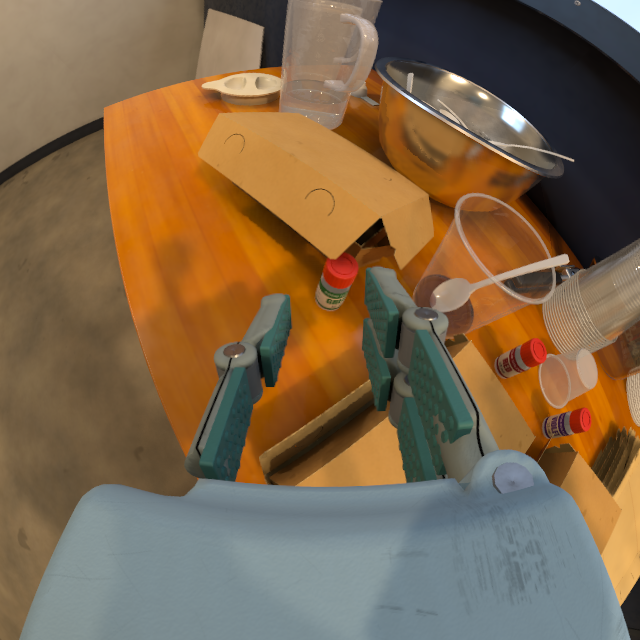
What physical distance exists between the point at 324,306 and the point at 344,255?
4.8cm

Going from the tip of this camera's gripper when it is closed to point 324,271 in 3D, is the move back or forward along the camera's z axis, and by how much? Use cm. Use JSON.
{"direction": "forward", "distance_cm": 7.4}

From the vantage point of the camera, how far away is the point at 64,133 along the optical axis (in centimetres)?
121.1

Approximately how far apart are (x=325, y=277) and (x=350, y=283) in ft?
0.058

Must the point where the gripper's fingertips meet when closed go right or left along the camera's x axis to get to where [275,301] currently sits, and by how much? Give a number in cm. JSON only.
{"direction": "left", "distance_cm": 2.3}

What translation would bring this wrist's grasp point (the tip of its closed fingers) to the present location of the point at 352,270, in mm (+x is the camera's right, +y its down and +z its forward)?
(18, -37, 66)

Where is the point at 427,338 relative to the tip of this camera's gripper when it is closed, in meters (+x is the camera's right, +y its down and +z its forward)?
(0.026, 0.001, -0.052)

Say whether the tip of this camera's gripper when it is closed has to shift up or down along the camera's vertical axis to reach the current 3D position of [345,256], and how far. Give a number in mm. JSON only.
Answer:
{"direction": "up", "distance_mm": 47}

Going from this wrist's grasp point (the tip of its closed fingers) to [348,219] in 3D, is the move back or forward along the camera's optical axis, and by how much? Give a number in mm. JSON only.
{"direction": "forward", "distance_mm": 55}

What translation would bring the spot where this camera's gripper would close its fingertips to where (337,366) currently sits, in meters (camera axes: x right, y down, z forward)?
(0.010, 0.031, 0.091)

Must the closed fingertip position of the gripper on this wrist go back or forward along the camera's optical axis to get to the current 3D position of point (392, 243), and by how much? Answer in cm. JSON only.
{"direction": "forward", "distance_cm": 5.6}

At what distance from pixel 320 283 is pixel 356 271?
0.101 ft

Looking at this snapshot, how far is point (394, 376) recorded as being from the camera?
0.367 feet

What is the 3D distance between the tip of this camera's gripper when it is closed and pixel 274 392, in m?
0.096

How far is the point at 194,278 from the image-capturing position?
231 millimetres

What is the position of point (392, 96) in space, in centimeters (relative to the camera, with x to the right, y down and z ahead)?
(7.4, -22.8, 24.1)

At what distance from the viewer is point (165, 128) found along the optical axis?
0.314m

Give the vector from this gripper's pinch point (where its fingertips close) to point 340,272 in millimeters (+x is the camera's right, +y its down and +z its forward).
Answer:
(10, -35, 64)

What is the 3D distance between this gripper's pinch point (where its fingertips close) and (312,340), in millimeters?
98

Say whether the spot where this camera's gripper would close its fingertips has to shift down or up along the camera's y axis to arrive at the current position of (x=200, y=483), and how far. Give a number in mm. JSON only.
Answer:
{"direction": "down", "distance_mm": 23}
